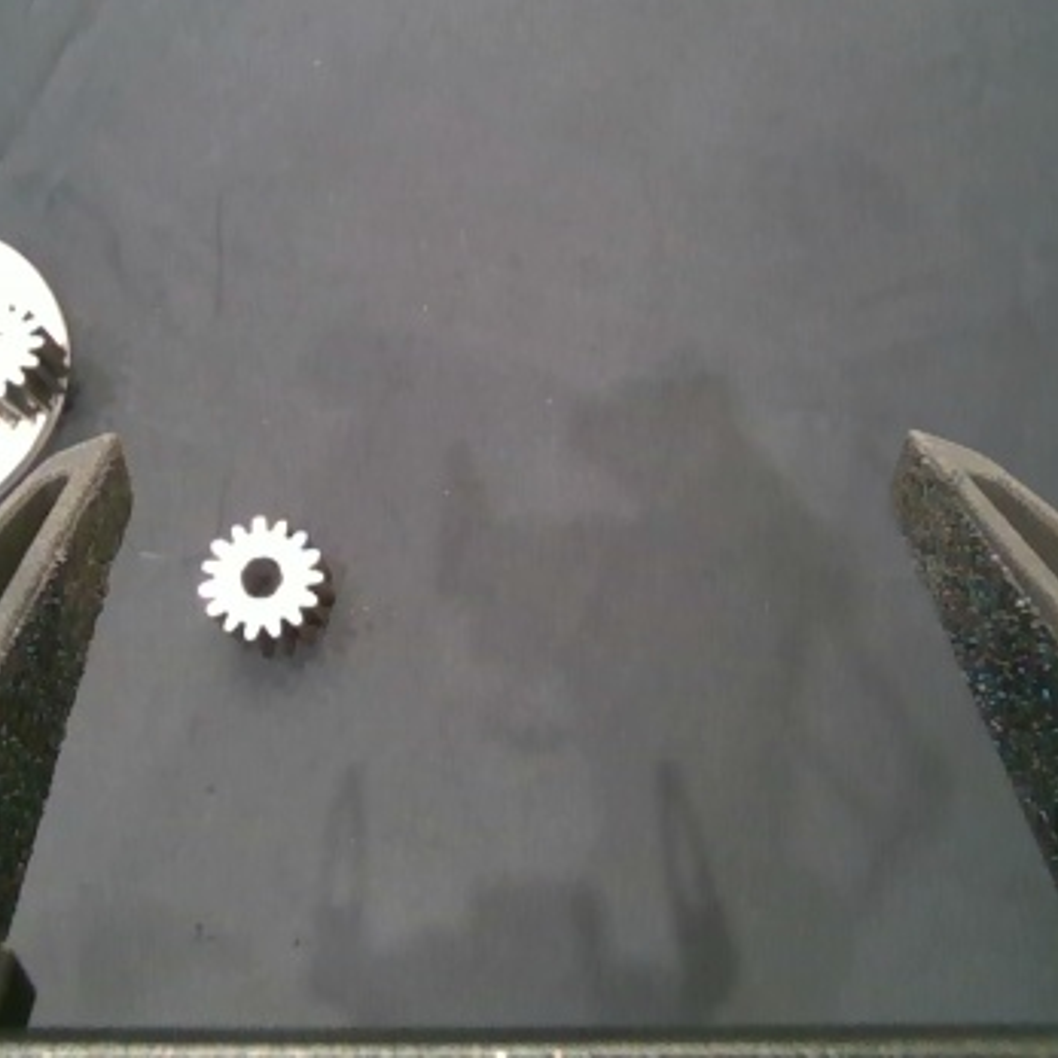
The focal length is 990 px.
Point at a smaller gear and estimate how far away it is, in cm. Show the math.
Position in the image: (266, 589)
Endpoints: (235, 526), (295, 646)
Size in pixels = √((295 - 235)² + (646 - 526)²) = 134 px
Actual size ≈ 4.6 cm
Depth = focal length · actual size / size in pixels = 990 · 4.6 / 134 = 34.0 cm
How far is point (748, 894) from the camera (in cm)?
31.3
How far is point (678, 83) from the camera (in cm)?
41.7
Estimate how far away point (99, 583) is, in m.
0.115
